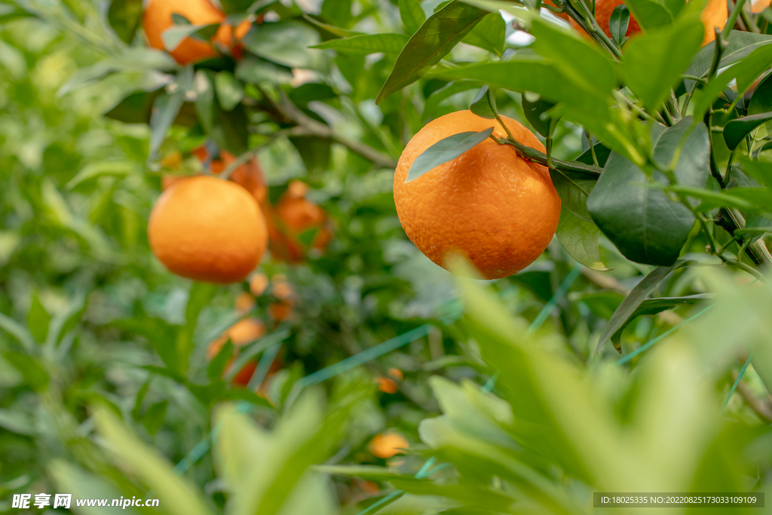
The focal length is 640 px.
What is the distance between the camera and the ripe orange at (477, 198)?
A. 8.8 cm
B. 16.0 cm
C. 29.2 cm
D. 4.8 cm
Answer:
C
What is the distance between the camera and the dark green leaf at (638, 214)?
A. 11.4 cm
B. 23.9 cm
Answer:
B
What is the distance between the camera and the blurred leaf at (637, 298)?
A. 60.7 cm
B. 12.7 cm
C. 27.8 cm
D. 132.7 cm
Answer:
C
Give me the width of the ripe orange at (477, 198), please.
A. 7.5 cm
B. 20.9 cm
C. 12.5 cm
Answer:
A
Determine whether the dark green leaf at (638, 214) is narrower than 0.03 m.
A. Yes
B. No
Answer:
B
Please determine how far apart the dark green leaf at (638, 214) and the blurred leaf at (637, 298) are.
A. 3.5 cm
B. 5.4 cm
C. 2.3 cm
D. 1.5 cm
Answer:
B
